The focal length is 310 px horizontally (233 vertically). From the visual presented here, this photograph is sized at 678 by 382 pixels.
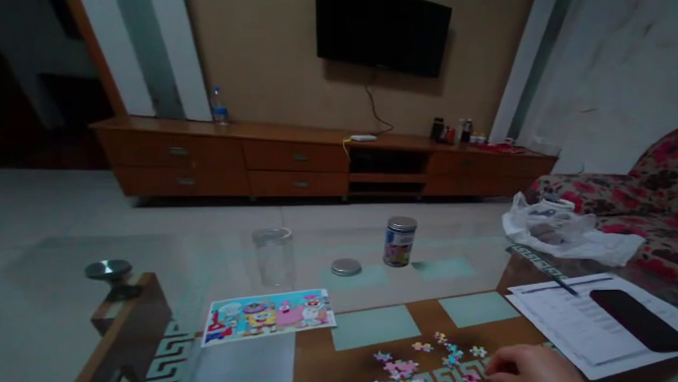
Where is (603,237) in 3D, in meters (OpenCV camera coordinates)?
(0.604, 0.125, 0.582)

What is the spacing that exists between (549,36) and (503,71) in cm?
32.8

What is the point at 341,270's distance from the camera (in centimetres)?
55.8

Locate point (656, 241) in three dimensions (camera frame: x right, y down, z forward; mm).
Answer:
(971, 175, 730)

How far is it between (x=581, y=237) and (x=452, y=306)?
0.426 m

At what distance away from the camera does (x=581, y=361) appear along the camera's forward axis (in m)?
0.295

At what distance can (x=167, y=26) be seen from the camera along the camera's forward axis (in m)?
1.726

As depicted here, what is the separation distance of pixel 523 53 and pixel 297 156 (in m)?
1.640

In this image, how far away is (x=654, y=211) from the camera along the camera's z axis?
1005 millimetres

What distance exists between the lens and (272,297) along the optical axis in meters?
0.477

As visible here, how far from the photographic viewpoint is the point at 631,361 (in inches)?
11.27

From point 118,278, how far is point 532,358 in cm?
65.5

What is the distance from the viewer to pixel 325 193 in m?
1.836

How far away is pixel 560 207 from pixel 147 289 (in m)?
0.873

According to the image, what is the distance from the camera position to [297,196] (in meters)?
1.847

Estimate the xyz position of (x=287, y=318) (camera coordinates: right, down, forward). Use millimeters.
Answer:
(-76, 234, 430)

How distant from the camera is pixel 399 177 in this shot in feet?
6.152
